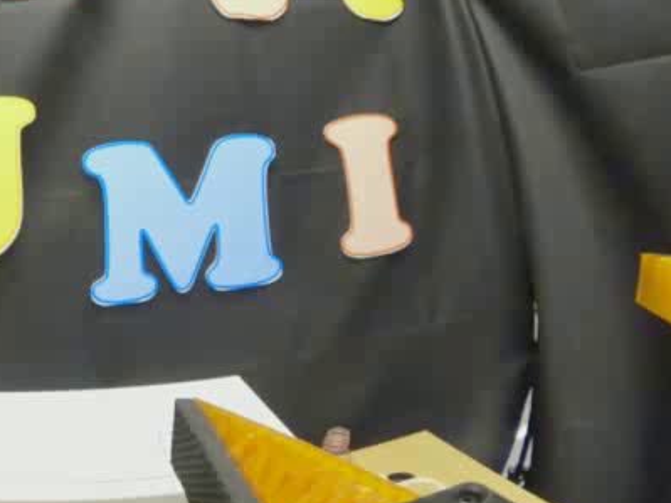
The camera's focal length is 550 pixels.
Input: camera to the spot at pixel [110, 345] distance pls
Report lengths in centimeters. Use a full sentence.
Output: The distance from the camera to the spot at pixel [110, 345] is 88.5 centimeters.
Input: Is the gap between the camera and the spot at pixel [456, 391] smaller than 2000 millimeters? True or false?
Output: True
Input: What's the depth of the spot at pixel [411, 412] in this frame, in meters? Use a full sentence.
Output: Relative to the camera, the spot at pixel [411, 412] sits at a depth of 1.183 meters.
